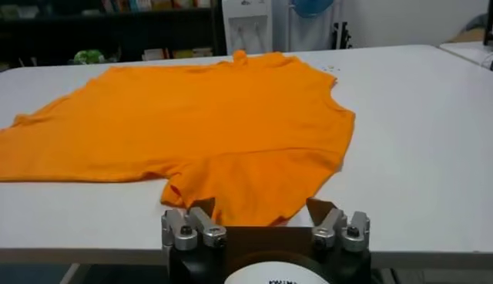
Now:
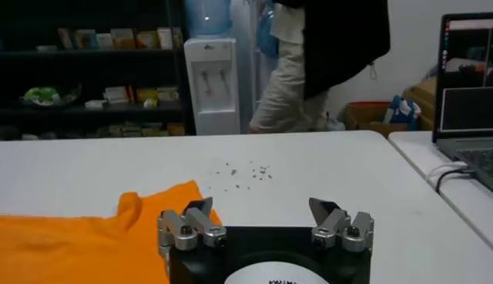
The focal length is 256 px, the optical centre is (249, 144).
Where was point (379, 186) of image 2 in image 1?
[437, 70]
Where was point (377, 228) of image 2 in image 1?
[441, 88]
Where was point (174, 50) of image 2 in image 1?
[211, 8]
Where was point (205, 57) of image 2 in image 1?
[241, 13]
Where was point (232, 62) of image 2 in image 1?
[267, 18]
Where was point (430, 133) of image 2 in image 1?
[481, 41]
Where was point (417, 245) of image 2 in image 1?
[478, 94]
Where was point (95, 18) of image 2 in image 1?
out of view
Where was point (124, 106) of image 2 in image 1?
hidden
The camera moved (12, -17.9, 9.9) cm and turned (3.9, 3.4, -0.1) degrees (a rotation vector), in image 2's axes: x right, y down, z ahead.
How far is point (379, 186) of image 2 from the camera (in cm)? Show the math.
In image 1: (437, 70)
Lens distortion: small
Without the rotation = (437, 70) rotated by (-3.9, -3.4, 0.1) degrees = (412, 91)
Shift in y = 91 − 186 = -95 px
Pixels from centre = 91 − 144 = -53 px
Depth = (focal length × move down − pixels from centre × move ahead) ÷ shift = (256 × (-17.9) − (-53) × 9.9) ÷ (-95) = (-4582.4 − (-524.7)) ÷ (-95) = -4057.7 ÷ (-95) = 42.7 cm
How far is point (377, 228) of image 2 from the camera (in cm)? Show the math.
In image 1: (441, 88)
Lens distortion: small
Without the rotation = (441, 88) rotated by (-3.9, -3.4, 0.1) degrees = (416, 108)
Shift in y = 108 − 228 = -120 px
Pixels from centre = 108 − 144 = -36 px
Depth = (focal length × move down − pixels from centre × move ahead) ÷ shift = (256 × (-17.9) − (-36) × 9.9) ÷ (-120) = (-4582.4 − (-356.4)) ÷ (-120) = -4226 ÷ (-120) = 35.2 cm
